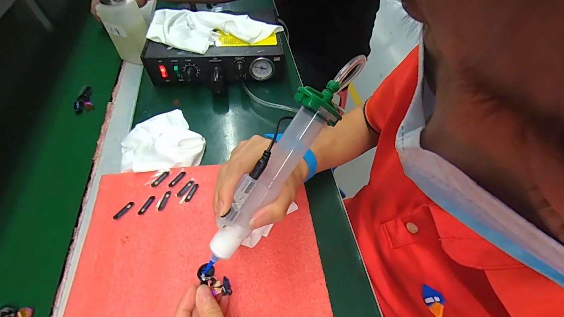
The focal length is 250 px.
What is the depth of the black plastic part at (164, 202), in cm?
32.1
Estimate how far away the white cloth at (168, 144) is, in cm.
37.8
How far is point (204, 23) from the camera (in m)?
0.436
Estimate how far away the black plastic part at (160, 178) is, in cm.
33.7
